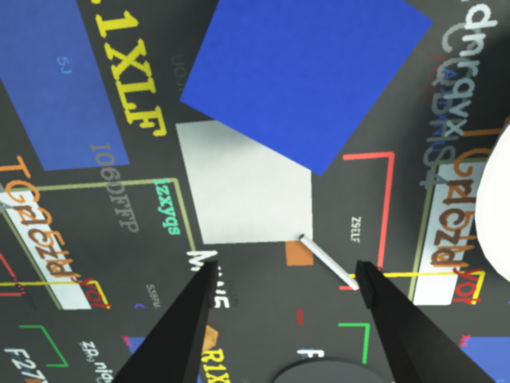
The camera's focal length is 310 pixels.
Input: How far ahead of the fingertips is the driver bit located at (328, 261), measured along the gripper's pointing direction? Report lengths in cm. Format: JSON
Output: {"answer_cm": 4.2}
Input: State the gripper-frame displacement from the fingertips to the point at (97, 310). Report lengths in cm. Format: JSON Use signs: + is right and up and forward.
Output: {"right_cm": -13.7, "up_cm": -9.6, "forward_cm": 5.7}
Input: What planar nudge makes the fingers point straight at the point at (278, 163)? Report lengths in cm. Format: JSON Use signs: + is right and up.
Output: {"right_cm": -0.3, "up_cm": 3.1}
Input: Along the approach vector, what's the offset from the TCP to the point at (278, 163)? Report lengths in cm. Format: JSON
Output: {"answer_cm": 4.6}
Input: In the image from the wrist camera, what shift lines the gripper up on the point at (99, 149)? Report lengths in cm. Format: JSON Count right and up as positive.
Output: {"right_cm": -10.2, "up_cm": 3.7}
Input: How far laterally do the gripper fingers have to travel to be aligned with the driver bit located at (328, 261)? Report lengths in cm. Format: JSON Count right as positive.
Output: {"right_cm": 3.0}
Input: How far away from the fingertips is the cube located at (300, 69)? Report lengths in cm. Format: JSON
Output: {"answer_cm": 8.5}
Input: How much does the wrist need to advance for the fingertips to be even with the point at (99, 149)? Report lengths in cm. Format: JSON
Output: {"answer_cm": 5.2}
